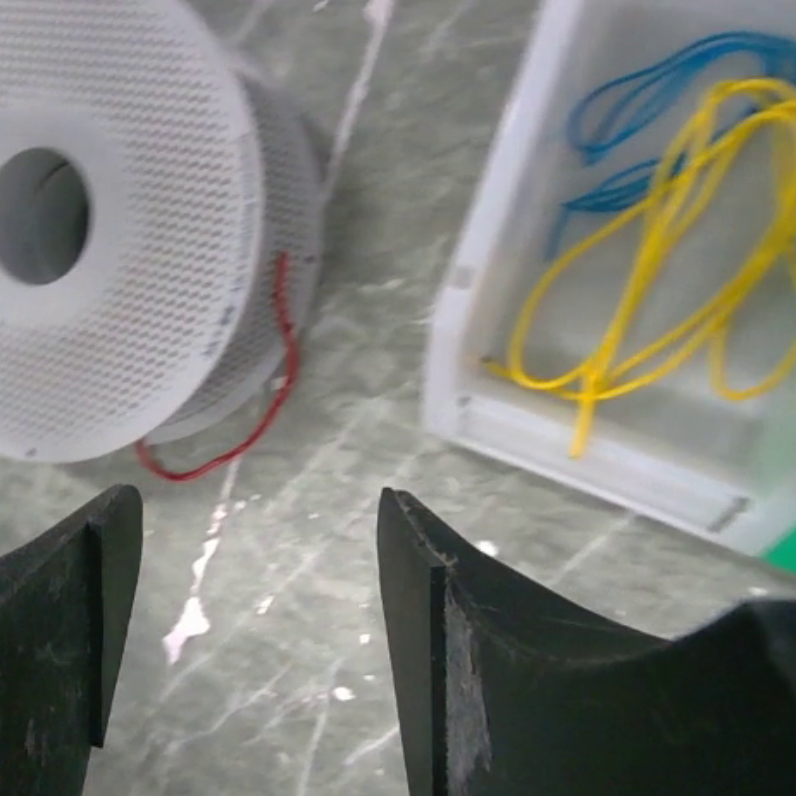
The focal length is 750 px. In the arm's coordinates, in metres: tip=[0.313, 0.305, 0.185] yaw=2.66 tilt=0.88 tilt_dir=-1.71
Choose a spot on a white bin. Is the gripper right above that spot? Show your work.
White bin: at (722, 466)
Where the gripper would land: (423, 439)
Error right in the picture: about 0.100 m
Error up in the picture: about -0.006 m
Picture right, in the arm's axes = (cos(yaw), sin(yaw)) = (cos(2.66), sin(2.66)) = (-0.886, 0.463)
Picture up, in the arm's axes = (-sin(yaw), cos(yaw)) = (-0.463, -0.886)
Move = error right * picture right + error up * picture up = 0.100 * (-0.886, 0.463) + (-0.006) * (-0.463, -0.886) = (-0.086, 0.052) m
New position = tip + move = (0.313, 0.305) + (-0.086, 0.052) = (0.227, 0.357) m
Distance to move = sqrt((-0.086)^2 + 0.052^2) = 0.100 m
Lined up (within 0.02 m)? 0.100 >= 0.02, so no
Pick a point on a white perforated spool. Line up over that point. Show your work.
White perforated spool: at (99, 357)
Where the gripper would land: (423, 439)
Error right in the picture: about -0.120 m
Error up in the picture: about 0.032 m
Picture right, in the arm's axes = (cos(yaw), sin(yaw)) = (cos(2.66), sin(2.66)) = (-0.886, 0.463)
Picture up, in the arm's axes = (-sin(yaw), cos(yaw)) = (-0.463, -0.886)
Move = error right * picture right + error up * picture up = -0.120 * (-0.886, 0.463) + 0.032 * (-0.463, -0.886) = (0.092, -0.084) m
New position = tip + move = (0.313, 0.305) + (0.092, -0.084) = (0.405, 0.221) m
Distance to move = sqrt(0.092^2 + (-0.084)^2) = 0.125 m
Lined up before moving (within 0.02 m)? 0.125 >= 0.02, so no
